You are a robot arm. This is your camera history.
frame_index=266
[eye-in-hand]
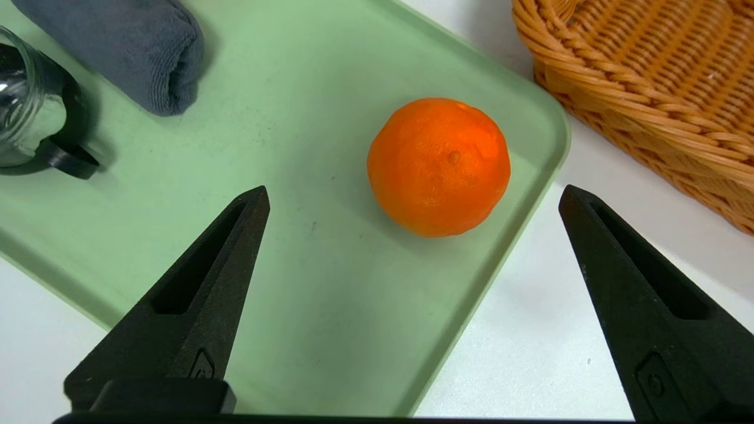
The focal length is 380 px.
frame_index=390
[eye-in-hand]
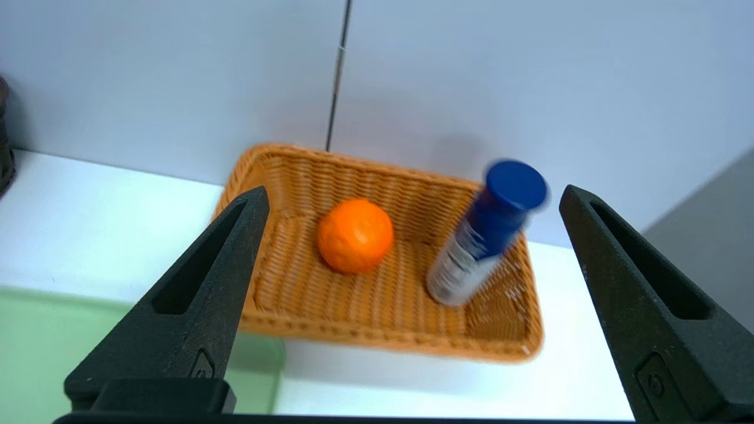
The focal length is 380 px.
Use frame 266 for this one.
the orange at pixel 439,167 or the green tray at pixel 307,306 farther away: the green tray
